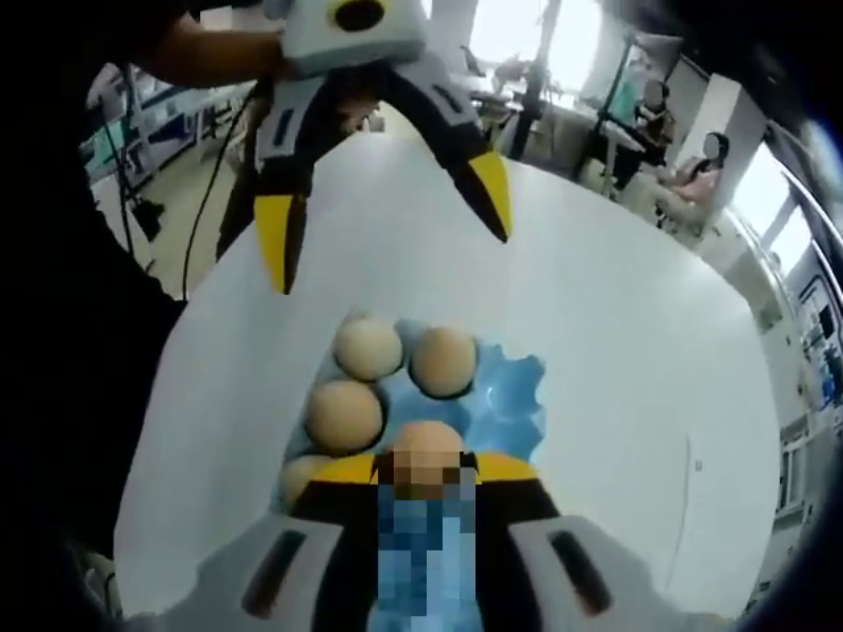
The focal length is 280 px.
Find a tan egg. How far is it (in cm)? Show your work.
Position in the image: (443, 362)
Edges: (443, 328), (443, 396)
Size in the image = 396 - 328 = 68 px
Actual size ~ 4.1 cm
Depth = focal length * actual size / size in the image = 280 * 4.1 / 68 = 16.9 cm
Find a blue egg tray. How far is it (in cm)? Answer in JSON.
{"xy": [498, 415], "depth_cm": 16.9}
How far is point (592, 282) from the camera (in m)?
0.281
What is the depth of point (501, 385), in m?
0.187
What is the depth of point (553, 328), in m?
0.239
